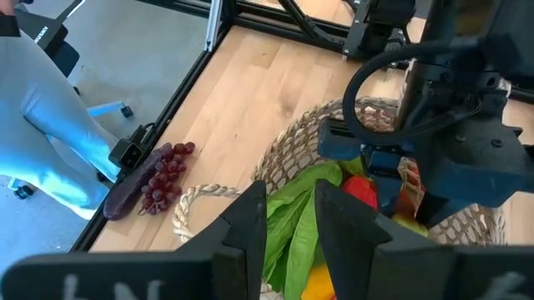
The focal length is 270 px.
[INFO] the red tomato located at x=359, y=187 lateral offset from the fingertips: right 13 centimeters
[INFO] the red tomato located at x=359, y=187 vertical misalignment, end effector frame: down 13 centimeters
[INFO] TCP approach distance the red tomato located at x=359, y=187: 25 centimeters
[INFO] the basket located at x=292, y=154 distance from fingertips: 27 centimeters
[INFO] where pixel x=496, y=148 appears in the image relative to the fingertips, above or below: above
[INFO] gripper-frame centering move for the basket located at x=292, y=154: right 3 centimeters / down 8 centimeters
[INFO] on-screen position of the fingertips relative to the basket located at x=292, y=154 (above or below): below
